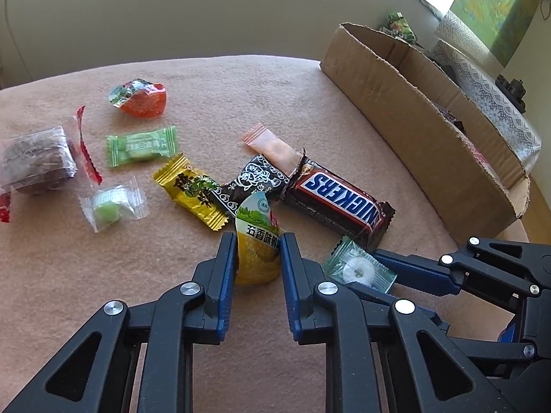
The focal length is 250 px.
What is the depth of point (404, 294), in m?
0.127
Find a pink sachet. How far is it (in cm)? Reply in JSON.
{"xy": [270, 144], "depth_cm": 17.6}
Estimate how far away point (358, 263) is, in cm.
12.8
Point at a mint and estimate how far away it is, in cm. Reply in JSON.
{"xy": [359, 268], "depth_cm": 12.7}
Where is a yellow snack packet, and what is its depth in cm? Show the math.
Pixel: (257, 256)
Edges: (257, 193), (257, 285)
Apparent span = 285 − 193 = 92 px
Physical span ≈ 4.4 cm
Depth = focal length × physical span / apparent span = 250 × 4.4 / 92 = 12.0 cm
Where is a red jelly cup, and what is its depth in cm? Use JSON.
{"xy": [140, 99], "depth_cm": 16.0}
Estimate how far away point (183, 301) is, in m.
0.072
